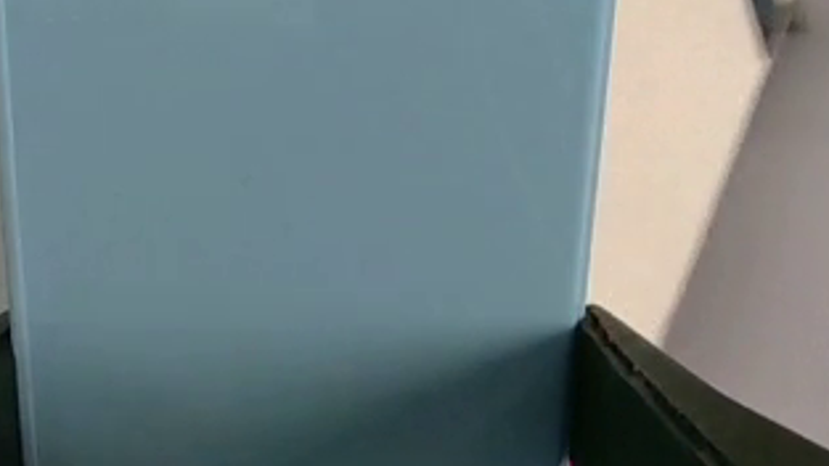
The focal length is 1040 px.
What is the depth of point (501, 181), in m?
0.120
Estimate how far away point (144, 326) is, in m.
0.118
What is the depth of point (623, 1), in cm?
43.1
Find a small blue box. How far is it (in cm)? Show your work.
Location: (300, 38)
Endpoints: (6, 213), (591, 213)
Size in pixels = 591 − 6 = 585 px
Real size ≈ 6.7 cm
Depth = focal length × real size ÷ size in pixels = 1040 × 6.7 ÷ 585 = 11.9 cm
